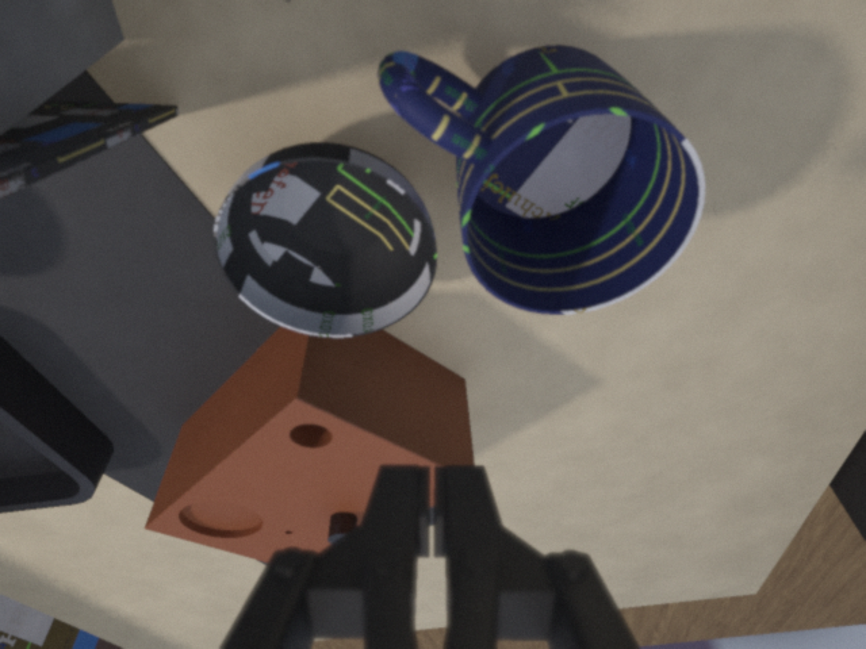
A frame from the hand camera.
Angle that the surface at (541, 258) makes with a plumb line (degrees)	2
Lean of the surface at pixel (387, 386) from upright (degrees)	0
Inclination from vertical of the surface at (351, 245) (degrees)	89
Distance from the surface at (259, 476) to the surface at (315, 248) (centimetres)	11
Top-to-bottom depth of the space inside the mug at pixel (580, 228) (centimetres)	6
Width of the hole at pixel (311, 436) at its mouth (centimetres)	2
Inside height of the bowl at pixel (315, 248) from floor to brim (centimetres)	3
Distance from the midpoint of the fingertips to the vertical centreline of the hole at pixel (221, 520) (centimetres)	20
